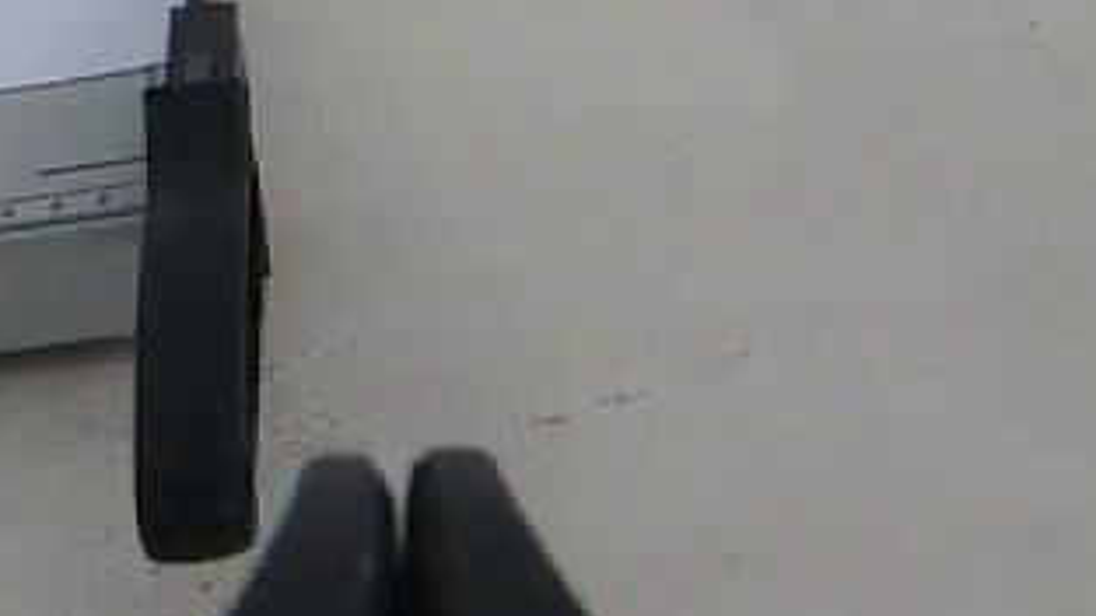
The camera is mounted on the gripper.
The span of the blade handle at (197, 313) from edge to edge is 2.0cm.
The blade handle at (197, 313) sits 28.5cm from the camera.
